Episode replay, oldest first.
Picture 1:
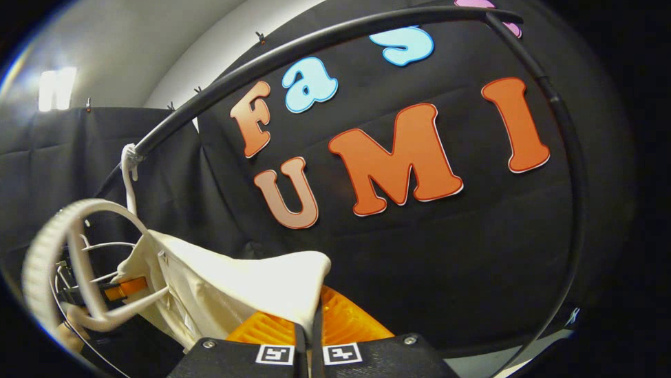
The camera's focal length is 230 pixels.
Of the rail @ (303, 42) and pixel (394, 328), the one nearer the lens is the rail @ (303, 42).
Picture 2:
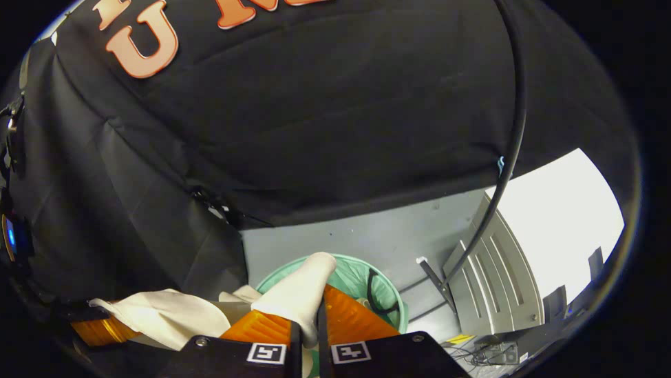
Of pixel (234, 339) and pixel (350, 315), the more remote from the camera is pixel (350, 315).
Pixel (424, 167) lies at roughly 85.3 cm from the camera.
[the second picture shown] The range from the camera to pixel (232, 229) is 115.8 cm.
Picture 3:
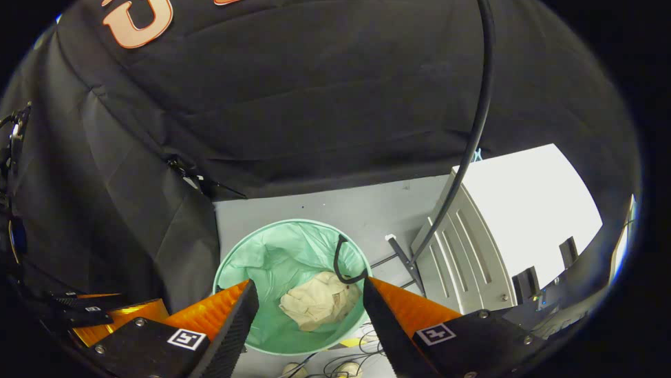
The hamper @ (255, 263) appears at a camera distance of 61.9 cm.
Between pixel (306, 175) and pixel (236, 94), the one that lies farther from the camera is pixel (306, 175).
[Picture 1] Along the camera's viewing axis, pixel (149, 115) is 86.6 cm out.
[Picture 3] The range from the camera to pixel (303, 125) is 77.6 cm.
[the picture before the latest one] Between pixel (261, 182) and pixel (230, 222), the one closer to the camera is pixel (261, 182).
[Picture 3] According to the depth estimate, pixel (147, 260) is 64.6 cm from the camera.
